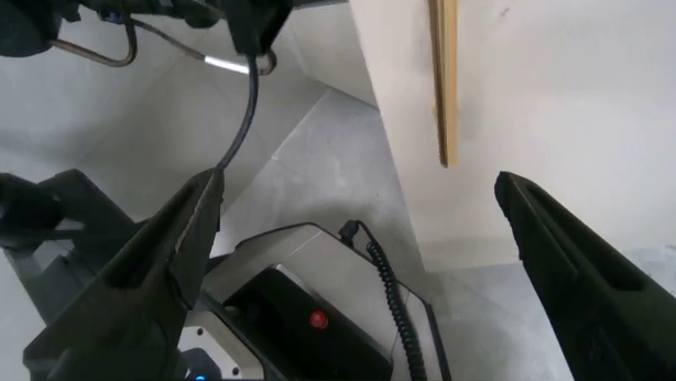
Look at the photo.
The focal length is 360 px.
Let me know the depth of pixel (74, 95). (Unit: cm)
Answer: 56.6 cm.
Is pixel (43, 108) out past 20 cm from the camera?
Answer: Yes.
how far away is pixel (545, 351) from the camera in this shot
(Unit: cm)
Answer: 63.9 cm.
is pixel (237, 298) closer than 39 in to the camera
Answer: Yes.
